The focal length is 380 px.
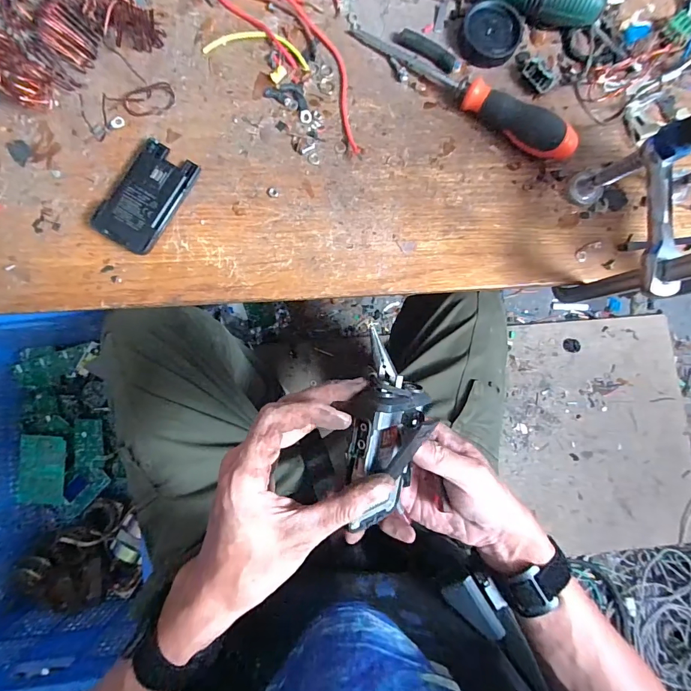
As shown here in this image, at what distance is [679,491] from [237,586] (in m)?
1.304

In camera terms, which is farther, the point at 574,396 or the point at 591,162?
the point at 574,396

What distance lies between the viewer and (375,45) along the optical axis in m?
0.342

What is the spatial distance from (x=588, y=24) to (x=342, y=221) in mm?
278

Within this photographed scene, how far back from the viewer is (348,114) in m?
0.337

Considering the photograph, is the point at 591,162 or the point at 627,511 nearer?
the point at 591,162

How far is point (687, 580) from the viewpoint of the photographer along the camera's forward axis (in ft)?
3.481

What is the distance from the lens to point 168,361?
0.461m

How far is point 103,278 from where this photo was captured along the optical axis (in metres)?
0.321

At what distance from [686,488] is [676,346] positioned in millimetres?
391

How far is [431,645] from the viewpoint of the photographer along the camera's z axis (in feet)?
1.040

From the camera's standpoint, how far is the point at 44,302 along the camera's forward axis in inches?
12.48

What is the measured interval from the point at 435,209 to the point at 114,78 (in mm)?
303

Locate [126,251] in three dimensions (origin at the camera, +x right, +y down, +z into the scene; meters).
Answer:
(-0.185, -0.080, 0.319)

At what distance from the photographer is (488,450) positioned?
48.6 cm

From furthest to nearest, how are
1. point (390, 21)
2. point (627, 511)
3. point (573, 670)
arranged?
point (627, 511)
point (390, 21)
point (573, 670)

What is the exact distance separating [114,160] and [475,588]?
478 millimetres

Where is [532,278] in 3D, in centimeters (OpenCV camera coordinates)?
(16.8, -6.1, 34.7)

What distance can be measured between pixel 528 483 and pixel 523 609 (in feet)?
2.705

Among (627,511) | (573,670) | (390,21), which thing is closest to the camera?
(573,670)

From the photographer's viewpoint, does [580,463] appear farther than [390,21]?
Yes

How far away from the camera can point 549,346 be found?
3.516 feet

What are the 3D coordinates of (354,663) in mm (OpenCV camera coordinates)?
(6, 214, 262)
